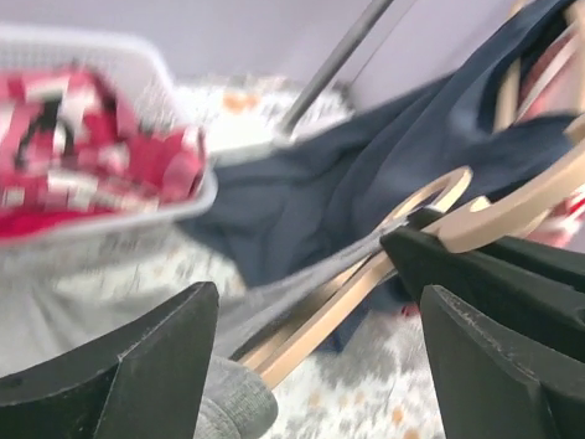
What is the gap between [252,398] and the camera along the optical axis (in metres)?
0.15

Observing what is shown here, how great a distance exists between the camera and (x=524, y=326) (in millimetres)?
165

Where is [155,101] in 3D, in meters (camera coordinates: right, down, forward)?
(-0.182, -0.158, 0.666)

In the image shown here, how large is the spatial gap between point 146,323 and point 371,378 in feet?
2.11

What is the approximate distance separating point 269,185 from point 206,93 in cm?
21.0

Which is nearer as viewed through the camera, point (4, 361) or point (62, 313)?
point (4, 361)

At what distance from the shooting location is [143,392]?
0.09 m

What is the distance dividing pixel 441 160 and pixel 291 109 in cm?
30.4

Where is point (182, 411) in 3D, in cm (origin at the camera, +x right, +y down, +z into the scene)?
(-2.7, 4.7, 11.8)

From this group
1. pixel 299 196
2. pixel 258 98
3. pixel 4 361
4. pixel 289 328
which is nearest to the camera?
pixel 289 328

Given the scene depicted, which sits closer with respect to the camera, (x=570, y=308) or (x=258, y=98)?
(x=570, y=308)

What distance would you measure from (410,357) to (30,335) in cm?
52.9

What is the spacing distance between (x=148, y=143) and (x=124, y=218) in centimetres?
11.7

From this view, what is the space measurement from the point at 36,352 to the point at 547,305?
47.5 centimetres

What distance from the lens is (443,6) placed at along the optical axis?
2.746 ft

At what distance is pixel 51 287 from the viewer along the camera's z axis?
1.834ft

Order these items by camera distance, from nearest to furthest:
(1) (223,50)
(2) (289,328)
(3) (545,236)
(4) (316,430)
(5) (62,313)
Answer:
(2) (289,328)
(3) (545,236)
(5) (62,313)
(4) (316,430)
(1) (223,50)

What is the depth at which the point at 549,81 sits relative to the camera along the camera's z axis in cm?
51.9

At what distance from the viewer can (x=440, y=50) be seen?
85.3 cm

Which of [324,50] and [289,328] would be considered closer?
[289,328]

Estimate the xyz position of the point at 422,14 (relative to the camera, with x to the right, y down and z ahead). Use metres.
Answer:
(0.234, -0.370, 0.872)

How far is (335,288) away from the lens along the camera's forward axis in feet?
0.69

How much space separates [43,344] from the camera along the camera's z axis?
1.596ft
